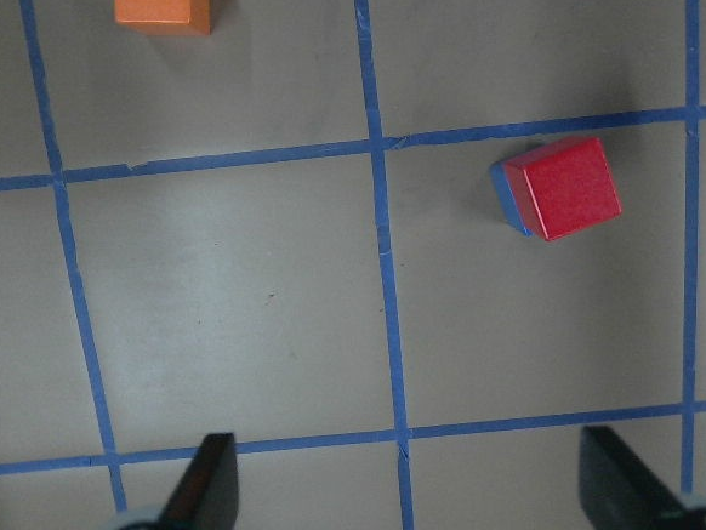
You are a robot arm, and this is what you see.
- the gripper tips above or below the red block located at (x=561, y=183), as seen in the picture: Below
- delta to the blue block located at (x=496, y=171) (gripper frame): Right: 8.3 centimetres, up: 8.2 centimetres, forward: 25.8 centimetres
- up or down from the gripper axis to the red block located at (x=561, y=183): Up
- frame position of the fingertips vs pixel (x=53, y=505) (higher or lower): Higher
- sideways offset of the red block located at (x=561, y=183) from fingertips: Right: 10.7 centimetres
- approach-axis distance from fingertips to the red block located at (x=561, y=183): 19.1 centimetres
